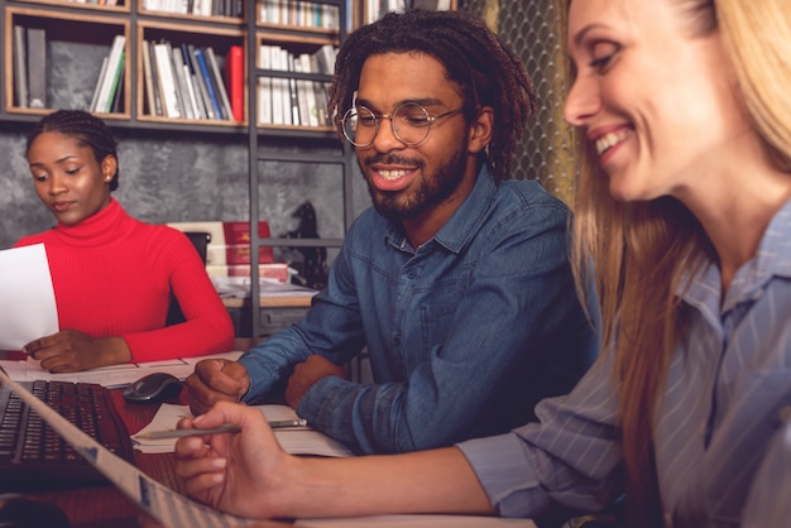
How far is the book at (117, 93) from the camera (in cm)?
308.4
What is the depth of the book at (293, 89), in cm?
324.6
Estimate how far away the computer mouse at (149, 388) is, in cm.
125.7
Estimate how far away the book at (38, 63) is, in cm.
295.5
